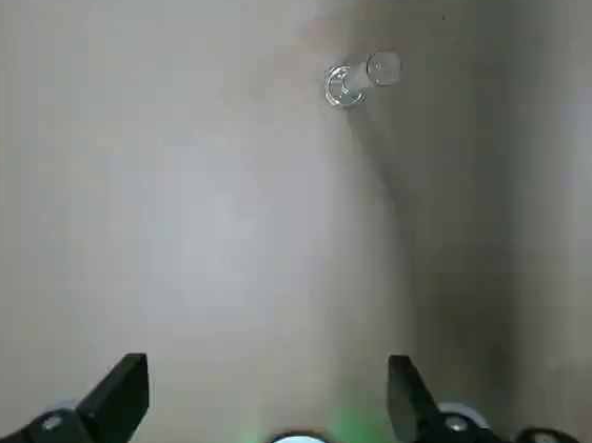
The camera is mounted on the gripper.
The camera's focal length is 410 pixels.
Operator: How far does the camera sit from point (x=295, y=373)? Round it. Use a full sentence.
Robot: From the lens, point (x=295, y=373) is about 0.68 metres away.
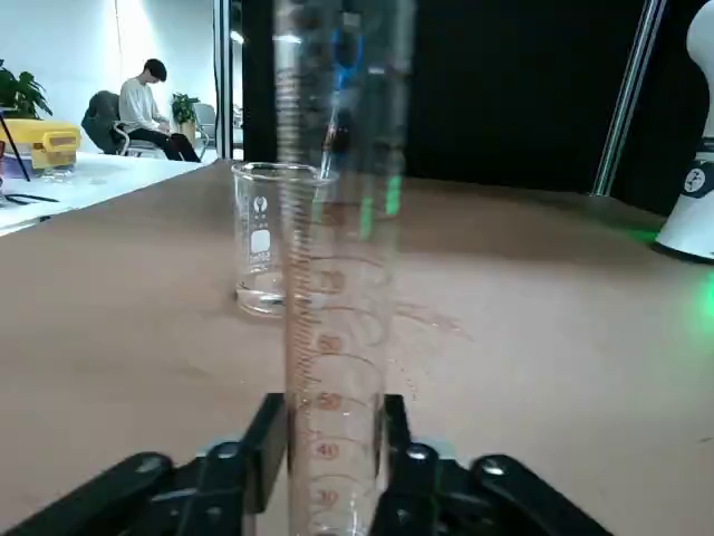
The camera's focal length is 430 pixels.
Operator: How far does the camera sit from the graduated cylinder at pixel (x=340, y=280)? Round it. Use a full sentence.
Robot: From the lens, the graduated cylinder at pixel (x=340, y=280) is about 0.10 metres away.
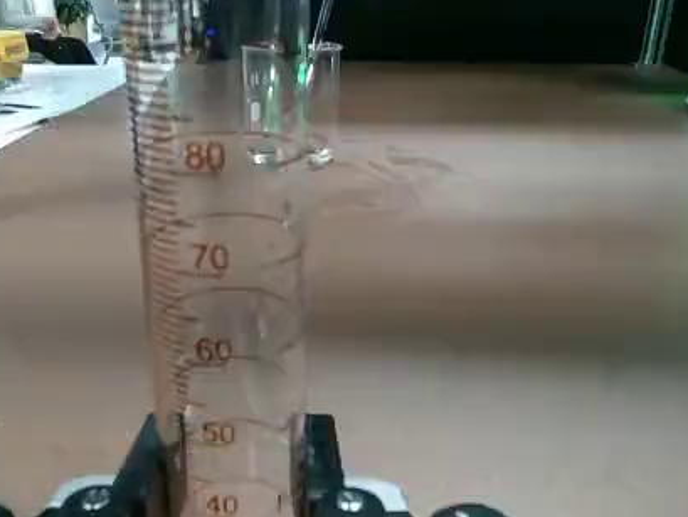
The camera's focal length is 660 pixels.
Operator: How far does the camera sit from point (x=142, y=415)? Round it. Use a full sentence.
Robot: From the lens, point (x=142, y=415) is about 0.28 metres away.
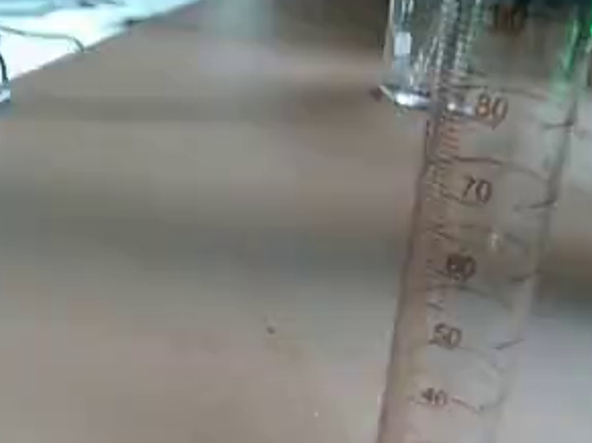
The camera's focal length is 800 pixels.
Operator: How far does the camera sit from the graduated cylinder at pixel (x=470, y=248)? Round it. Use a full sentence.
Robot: From the lens, the graduated cylinder at pixel (x=470, y=248) is about 0.16 metres away.
